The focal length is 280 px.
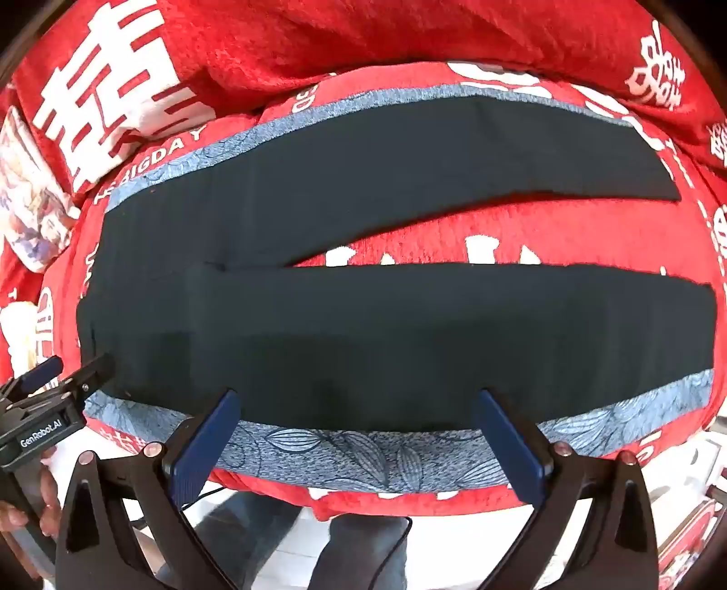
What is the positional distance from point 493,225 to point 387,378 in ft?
0.46

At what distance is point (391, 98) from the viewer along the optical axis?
0.748 feet

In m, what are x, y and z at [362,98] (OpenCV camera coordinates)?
(0.006, -0.225, 0.236)

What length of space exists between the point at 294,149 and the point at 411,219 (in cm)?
14.4

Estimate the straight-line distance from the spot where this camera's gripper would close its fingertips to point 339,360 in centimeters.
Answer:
6.2

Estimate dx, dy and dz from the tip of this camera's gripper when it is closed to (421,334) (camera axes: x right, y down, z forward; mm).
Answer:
(42, -20, 52)

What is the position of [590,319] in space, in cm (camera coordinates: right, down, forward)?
(17.7, 0.8, 15.6)

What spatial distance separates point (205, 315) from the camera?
221 millimetres

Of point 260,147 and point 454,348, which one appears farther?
point 260,147

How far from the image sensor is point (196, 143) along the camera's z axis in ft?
0.99

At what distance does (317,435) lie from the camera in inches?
7.39

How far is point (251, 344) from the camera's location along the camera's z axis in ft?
0.68

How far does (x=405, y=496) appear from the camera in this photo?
19.2 centimetres

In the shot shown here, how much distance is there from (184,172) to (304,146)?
0.560 feet

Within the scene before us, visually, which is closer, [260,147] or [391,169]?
[391,169]

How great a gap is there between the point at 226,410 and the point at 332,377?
0.319ft

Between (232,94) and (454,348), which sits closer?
(454,348)

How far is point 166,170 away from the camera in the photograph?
28.2 centimetres

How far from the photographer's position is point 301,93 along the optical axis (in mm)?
291

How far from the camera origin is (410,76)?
243 millimetres

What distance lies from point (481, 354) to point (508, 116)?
23.1 centimetres

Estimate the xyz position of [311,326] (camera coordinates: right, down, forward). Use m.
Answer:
(-0.032, 0.012, 0.196)

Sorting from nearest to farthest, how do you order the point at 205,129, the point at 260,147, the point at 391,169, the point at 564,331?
the point at 564,331
the point at 391,169
the point at 260,147
the point at 205,129

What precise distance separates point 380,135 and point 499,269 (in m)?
0.16

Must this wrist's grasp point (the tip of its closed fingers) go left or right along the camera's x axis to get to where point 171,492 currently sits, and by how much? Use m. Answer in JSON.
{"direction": "left", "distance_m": 0.052}

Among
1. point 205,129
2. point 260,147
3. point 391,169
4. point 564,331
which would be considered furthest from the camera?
point 205,129

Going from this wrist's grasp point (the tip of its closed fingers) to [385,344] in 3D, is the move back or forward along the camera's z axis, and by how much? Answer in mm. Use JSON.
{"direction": "forward", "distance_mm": 56}
